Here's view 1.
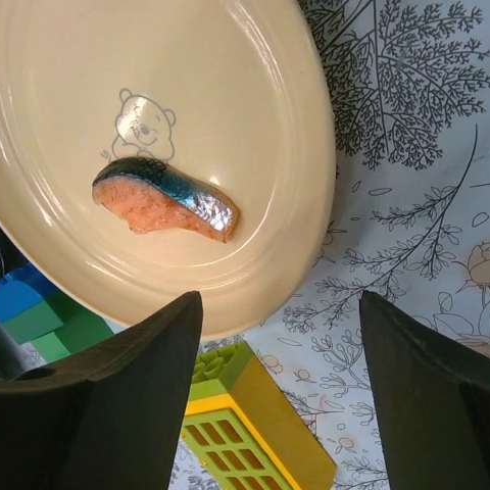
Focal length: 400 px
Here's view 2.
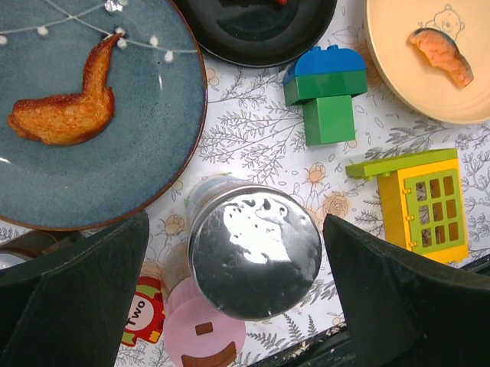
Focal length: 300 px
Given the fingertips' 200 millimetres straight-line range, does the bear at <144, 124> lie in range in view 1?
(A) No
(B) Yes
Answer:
(B)
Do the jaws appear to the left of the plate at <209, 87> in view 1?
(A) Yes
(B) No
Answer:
(B)
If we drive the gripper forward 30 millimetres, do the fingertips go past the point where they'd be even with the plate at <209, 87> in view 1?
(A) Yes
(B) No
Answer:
(B)
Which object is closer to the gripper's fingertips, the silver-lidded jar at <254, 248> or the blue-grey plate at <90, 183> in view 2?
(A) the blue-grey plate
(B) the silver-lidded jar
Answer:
(B)
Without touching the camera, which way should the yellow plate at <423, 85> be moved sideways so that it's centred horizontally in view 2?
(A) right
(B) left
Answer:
(B)
